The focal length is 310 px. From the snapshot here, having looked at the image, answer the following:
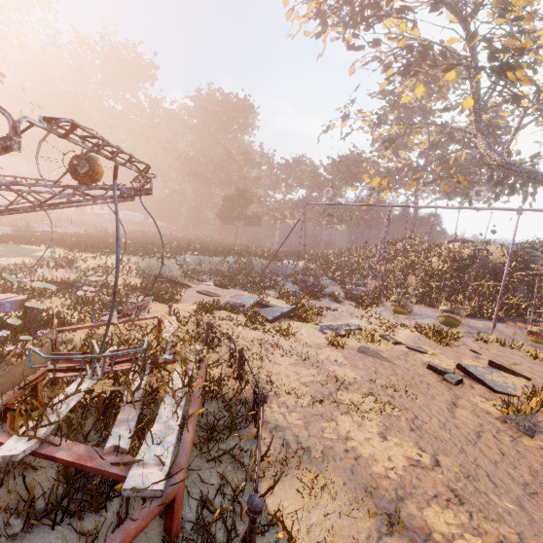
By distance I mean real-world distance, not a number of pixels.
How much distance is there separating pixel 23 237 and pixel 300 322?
20.3 m

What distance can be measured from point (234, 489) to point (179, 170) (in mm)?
63749

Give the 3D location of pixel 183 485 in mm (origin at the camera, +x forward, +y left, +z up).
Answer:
(3136, 915, -2207)

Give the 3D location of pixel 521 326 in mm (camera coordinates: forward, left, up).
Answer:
(18942, -14525, -3232)

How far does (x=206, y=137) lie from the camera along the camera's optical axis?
58.1 m

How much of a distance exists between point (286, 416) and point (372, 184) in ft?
103

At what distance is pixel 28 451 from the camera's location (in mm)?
3171

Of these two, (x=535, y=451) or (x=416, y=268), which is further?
(x=416, y=268)

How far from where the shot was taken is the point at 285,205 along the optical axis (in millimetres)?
64711

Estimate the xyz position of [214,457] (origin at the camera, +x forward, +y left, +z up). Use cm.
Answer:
(427, 80, -261)

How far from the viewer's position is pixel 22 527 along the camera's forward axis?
2.99 metres

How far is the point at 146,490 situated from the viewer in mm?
2853

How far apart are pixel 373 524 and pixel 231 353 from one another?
13.9 feet

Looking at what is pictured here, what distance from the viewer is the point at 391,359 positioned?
34.1 ft

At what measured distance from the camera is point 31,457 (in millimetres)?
3953

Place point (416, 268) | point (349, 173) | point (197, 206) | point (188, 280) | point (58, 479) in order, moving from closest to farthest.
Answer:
point (58, 479) → point (188, 280) → point (416, 268) → point (349, 173) → point (197, 206)

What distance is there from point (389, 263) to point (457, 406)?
25678 millimetres

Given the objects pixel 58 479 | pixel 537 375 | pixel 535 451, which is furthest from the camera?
pixel 537 375

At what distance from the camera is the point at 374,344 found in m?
11.6

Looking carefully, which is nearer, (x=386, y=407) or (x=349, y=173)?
(x=386, y=407)

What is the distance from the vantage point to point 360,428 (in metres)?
5.58

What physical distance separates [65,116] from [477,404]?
6296 cm

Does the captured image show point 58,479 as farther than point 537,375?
No
